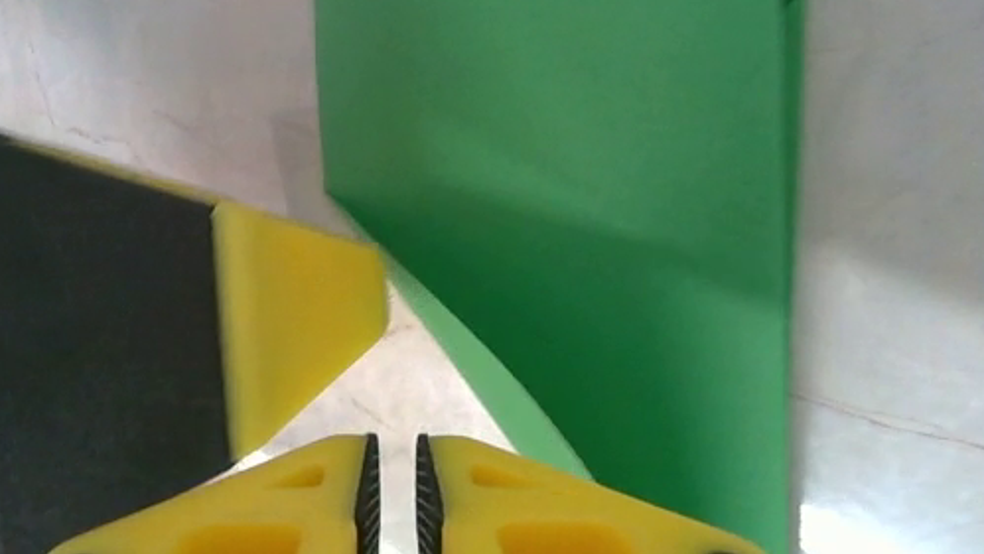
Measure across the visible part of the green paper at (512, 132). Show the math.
Real size ~ 9.4 cm
Endpoints: (324, 139), (791, 124)
Size in the image = sqrt((791 - 324)**2 + (139 - 124)**2) = 467 px
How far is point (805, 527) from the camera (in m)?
0.128
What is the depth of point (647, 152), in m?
0.132
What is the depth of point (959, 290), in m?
0.111
